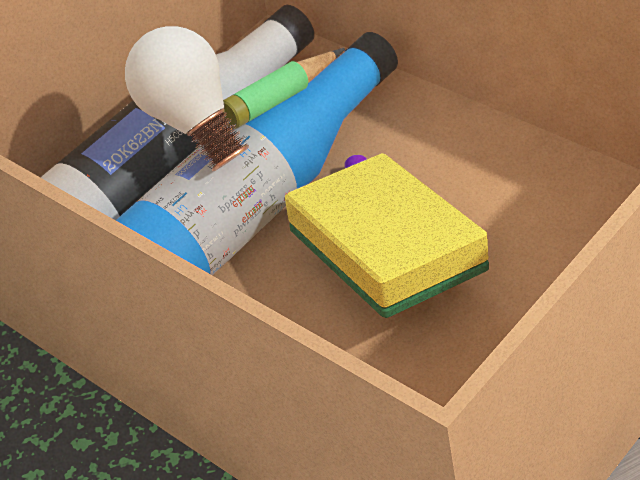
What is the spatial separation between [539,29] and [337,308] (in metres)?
0.196

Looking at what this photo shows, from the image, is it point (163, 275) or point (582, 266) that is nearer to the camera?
point (582, 266)

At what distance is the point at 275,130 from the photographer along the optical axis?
31.08 inches

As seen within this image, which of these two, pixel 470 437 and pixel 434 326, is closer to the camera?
pixel 470 437

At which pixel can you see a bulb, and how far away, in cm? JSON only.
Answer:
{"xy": [183, 89], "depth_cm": 73.8}

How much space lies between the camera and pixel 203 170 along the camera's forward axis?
77.1 cm

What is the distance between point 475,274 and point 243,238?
138 millimetres

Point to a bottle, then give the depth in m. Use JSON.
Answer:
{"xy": [264, 171], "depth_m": 0.780}

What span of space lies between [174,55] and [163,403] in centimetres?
18.6

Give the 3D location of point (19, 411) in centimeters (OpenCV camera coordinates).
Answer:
(-16.6, 9.5, 75.6)

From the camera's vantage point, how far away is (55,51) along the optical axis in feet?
2.685

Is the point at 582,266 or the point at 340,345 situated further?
the point at 340,345

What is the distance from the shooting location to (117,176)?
0.791 meters

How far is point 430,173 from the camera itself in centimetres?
82.6

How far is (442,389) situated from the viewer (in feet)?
2.352

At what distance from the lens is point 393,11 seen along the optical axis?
860 millimetres

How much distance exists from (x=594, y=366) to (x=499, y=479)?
7.1 cm

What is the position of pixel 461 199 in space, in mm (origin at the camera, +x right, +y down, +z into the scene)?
(83, -24, 808)

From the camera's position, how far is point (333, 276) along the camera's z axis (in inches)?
30.81
